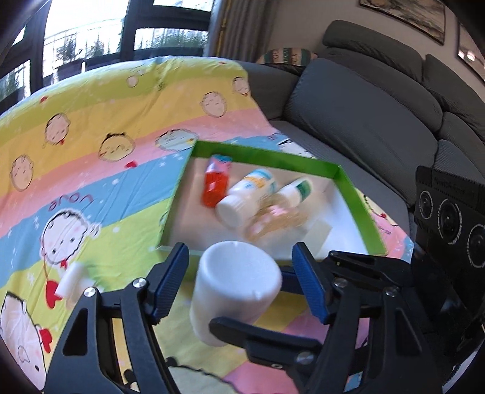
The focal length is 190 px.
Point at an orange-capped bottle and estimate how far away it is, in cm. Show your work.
Position in the image: (218, 170)
Edges: (204, 179), (228, 183)
Apparent size = sqrt((228 - 204)**2 + (183 - 179)**2) = 24 px
True size ~ 3.4 cm
Depth = focal length * true size / apparent size = 190 * 3.4 / 24 = 26.9 cm
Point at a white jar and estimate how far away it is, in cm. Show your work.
Position in the image: (241, 203)
Edges: (233, 186), (259, 208)
Apparent size = sqrt((259 - 233)**2 + (208 - 186)**2) = 34 px
True size ~ 4.7 cm
Depth = focal length * true size / apparent size = 190 * 4.7 / 34 = 26.3 cm
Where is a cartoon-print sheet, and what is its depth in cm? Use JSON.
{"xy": [96, 149], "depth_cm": 33.3}
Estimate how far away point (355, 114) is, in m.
0.564
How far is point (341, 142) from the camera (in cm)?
61.1
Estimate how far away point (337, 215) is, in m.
0.311
